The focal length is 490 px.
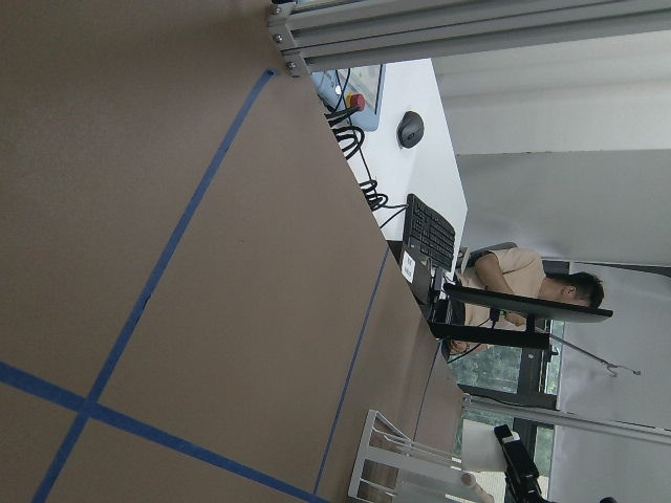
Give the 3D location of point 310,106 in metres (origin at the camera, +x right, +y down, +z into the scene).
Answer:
(-0.029, -0.172, 0.567)

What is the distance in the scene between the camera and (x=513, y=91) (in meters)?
2.421

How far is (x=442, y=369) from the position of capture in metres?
1.187

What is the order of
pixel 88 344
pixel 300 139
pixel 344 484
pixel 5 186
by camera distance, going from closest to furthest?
pixel 5 186 < pixel 88 344 < pixel 300 139 < pixel 344 484

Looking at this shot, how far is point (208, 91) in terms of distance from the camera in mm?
416

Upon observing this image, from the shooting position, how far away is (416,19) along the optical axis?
419 mm

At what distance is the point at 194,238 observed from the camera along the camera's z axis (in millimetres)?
413

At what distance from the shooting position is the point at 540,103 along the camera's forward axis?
7.645 ft

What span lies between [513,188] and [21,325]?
2447mm

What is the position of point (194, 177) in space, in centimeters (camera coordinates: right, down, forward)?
(-11.9, -6.4, 40.9)

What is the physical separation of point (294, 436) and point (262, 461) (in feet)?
0.212

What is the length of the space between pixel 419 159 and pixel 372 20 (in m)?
0.840

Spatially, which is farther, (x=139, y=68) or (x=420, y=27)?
(x=420, y=27)

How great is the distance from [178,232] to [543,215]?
250.2 centimetres

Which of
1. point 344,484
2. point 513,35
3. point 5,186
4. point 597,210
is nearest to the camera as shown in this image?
point 5,186

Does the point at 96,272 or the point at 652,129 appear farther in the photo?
the point at 652,129

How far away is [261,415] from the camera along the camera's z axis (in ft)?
1.698

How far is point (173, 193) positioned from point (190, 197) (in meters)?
0.019

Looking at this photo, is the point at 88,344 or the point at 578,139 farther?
the point at 578,139

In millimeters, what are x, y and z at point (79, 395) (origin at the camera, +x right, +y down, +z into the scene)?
(-171, 94, 325)

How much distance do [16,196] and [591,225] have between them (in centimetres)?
272.3

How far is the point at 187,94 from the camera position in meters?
0.396

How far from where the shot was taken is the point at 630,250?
2631mm
